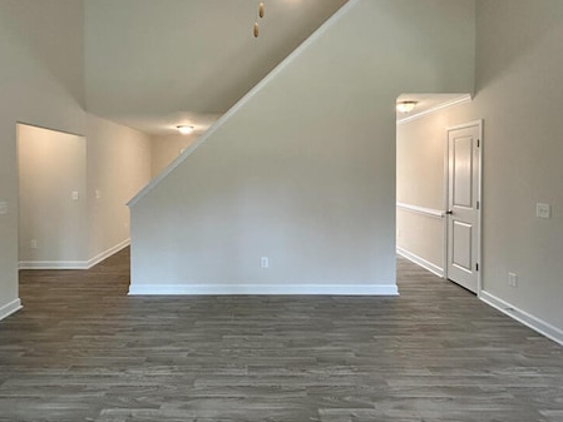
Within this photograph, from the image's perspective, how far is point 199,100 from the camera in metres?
5.17

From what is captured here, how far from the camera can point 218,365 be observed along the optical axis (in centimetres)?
279

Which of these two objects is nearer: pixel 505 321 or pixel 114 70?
pixel 505 321

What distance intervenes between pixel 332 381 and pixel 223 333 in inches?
43.3

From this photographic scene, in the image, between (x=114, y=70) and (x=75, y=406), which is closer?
(x=75, y=406)

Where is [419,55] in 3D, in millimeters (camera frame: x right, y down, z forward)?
(1555, -1786, 4192)

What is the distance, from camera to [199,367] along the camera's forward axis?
2.74 meters

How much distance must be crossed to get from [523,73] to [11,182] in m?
5.13

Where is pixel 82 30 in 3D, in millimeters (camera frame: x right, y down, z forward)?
(-2825, -2551, 4726)

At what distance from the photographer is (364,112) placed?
4.25 metres

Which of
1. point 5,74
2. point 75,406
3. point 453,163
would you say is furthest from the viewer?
point 453,163

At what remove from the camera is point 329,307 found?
4.07m

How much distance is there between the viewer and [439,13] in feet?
13.6

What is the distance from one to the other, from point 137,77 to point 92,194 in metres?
1.89

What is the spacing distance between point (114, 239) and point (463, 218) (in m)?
5.39

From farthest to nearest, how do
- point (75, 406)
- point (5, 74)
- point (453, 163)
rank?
point (453, 163), point (5, 74), point (75, 406)

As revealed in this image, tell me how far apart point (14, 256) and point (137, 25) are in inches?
136

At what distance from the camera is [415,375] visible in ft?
9.13

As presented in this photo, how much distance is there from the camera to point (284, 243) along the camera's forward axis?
14.5 ft

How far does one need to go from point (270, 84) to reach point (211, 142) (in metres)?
0.96

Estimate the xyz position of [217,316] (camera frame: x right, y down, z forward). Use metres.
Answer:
(-0.66, 1.04, 3.73)

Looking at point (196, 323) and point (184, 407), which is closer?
point (184, 407)

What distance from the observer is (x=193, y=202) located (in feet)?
14.0
